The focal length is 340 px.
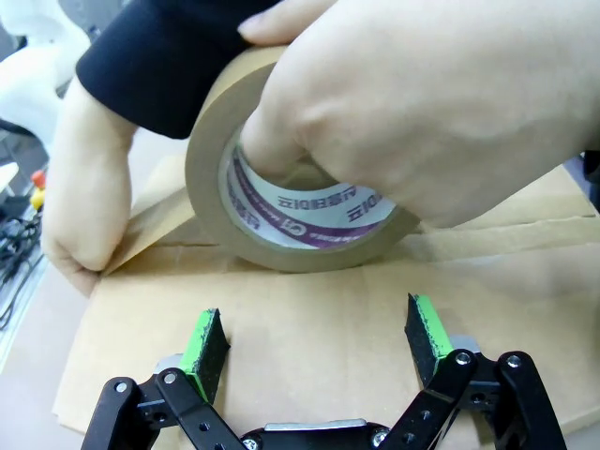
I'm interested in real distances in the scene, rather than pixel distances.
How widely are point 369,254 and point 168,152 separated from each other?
14.92 inches

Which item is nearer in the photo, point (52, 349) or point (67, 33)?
point (52, 349)

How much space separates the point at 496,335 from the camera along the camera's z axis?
0.757ft

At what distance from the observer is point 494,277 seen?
269mm

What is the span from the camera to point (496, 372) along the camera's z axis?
0.11 m

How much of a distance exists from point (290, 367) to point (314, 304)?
0.195 ft

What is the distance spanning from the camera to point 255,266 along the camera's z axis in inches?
12.52

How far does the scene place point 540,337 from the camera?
22.0 centimetres

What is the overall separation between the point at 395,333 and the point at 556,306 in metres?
0.15

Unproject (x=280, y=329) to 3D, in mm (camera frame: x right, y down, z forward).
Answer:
(-16, 78, 267)

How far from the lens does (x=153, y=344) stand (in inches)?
10.56

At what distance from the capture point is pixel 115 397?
0.11 metres

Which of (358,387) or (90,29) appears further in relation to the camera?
(90,29)

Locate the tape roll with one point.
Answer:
[291, 220]

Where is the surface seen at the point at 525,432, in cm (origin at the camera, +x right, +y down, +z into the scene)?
(7.2, 6.5, 7.9)

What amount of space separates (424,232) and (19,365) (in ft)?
1.50

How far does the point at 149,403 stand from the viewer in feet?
0.37
